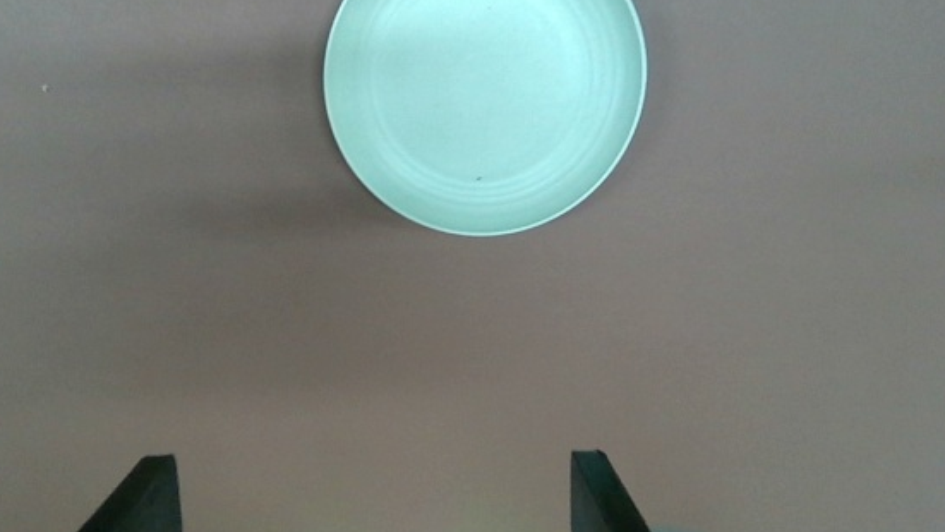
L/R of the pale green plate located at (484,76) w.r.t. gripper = right
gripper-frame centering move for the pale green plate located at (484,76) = right: 6.1 centimetres; up: 12.8 centimetres
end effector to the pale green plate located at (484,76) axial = 33.3 centimetres
